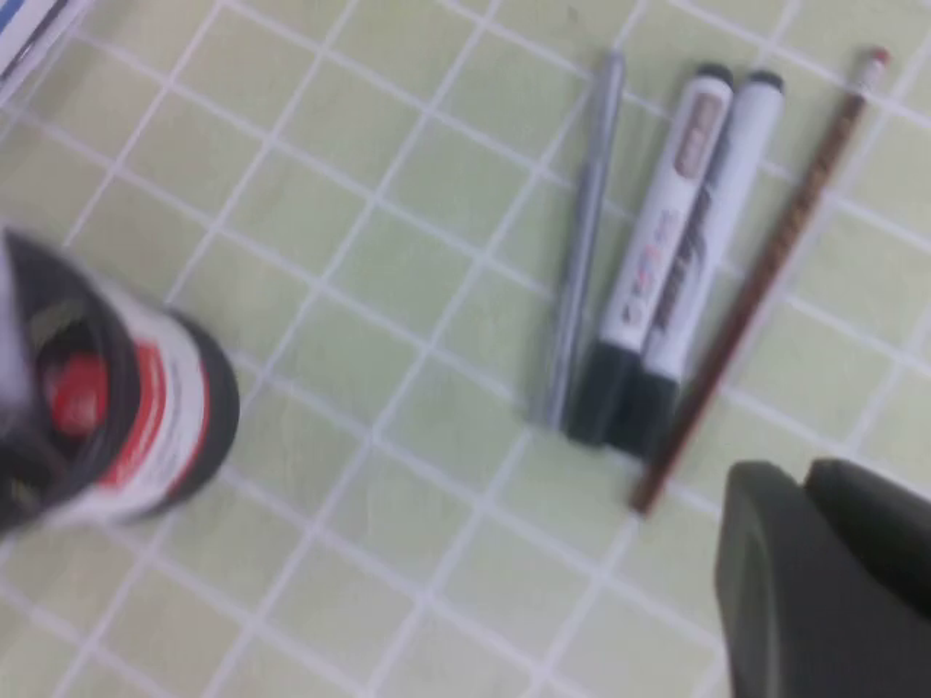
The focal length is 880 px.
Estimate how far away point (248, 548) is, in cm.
32.0
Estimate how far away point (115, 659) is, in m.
0.320
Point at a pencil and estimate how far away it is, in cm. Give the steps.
Pixel: (790, 229)
Opposite edges: (636, 511), (885, 50)
Size in pixels = sqrt((885 - 636)^2 + (511 - 50)^2) = 524 px
Physical size ≈ 18.7 cm
Distance from the camera = focal length * physical size / size in pixels = 880 * 18.7 / 524 = 31.4 cm
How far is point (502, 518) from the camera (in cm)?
31.1
